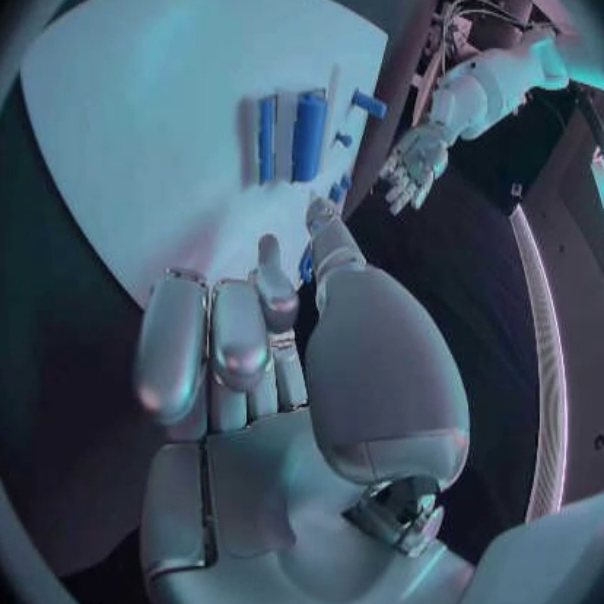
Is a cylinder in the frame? Yes.
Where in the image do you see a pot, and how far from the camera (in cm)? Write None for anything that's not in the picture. None
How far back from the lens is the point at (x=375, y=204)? 111.1 cm.
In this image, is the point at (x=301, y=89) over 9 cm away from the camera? Yes.
